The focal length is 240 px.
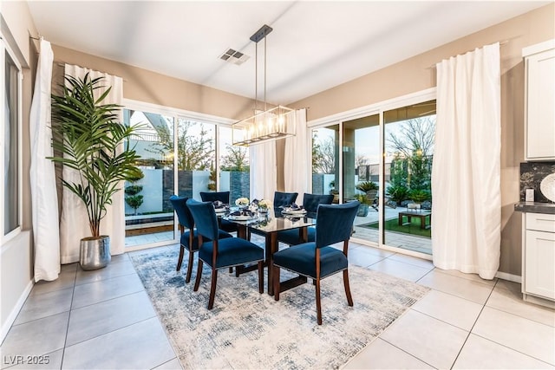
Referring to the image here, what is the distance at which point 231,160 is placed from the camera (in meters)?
5.10

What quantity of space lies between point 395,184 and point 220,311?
320cm

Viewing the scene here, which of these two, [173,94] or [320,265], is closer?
[320,265]

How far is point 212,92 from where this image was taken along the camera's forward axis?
184 inches

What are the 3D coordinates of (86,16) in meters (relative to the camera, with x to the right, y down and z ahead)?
(-2.15, -1.89, 2.66)

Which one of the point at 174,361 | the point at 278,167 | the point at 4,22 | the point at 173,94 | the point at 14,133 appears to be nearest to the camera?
the point at 174,361

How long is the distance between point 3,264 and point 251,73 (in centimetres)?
376

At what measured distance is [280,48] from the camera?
3289mm

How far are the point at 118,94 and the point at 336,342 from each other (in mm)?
4220

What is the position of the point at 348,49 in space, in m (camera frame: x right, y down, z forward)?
(0.99, -1.89, 3.30)

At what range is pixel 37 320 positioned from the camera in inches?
77.2

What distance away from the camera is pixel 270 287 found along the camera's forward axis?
241 centimetres

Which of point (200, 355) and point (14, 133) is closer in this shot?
point (200, 355)

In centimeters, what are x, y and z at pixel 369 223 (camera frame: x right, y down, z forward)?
(167, 69, 428)

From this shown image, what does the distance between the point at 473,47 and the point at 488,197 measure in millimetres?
1871

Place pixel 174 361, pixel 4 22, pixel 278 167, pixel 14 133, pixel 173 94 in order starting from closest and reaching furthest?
1. pixel 174 361
2. pixel 4 22
3. pixel 14 133
4. pixel 173 94
5. pixel 278 167

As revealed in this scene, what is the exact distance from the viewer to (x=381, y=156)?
3977 millimetres

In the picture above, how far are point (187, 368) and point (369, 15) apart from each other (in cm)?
358

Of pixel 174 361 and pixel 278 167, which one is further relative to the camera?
pixel 278 167

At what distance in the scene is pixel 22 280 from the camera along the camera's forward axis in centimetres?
225

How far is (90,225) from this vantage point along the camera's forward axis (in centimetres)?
320

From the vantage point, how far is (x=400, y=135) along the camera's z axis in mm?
3795

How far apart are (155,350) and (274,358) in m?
0.82
